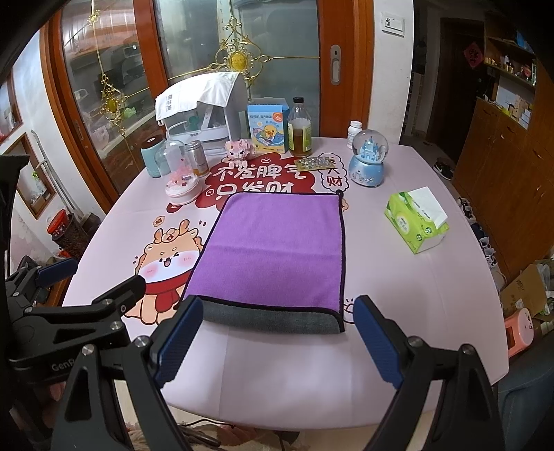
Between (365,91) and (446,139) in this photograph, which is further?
(446,139)

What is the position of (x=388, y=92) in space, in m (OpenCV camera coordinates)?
(0.417, -0.551, 0.576)

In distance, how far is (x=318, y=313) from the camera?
1.020ft

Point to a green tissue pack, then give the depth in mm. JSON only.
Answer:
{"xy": [417, 220], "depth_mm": 366}

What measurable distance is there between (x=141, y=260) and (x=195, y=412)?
0.357 m

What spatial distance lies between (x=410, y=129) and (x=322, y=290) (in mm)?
3391

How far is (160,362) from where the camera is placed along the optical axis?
67mm

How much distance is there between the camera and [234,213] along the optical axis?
1.625 ft

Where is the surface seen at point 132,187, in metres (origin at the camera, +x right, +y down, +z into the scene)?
(-0.553, -0.196, 0.652)

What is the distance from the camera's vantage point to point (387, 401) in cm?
22.2

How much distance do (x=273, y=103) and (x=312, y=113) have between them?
9.38 inches

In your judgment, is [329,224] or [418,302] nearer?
[418,302]

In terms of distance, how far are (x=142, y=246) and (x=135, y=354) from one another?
0.484 metres

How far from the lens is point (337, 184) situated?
1.802 ft

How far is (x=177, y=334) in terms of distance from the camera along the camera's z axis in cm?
8.5

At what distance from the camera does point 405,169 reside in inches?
23.41

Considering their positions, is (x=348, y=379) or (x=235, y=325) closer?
(x=348, y=379)

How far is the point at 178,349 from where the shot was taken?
0.274ft
